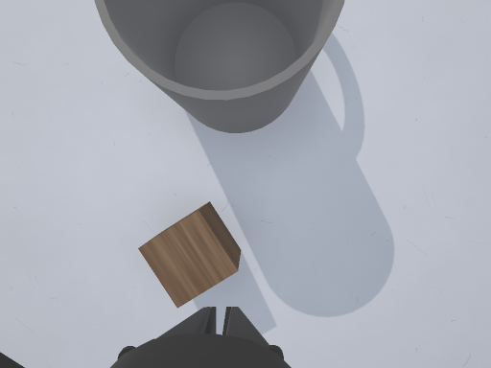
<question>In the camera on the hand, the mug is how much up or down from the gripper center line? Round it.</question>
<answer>14cm up</answer>
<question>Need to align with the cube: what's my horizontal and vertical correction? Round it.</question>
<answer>2cm to the left, 2cm up</answer>
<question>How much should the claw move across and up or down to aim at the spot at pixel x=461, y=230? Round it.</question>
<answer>15cm to the right, 3cm up</answer>
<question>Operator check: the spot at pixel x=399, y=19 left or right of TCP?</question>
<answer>right</answer>
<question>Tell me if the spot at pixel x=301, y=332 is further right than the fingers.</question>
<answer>yes</answer>
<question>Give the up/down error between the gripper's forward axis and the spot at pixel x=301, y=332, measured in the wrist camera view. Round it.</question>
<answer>4cm down</answer>
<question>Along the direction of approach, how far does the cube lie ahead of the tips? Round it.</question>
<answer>approximately 3cm</answer>
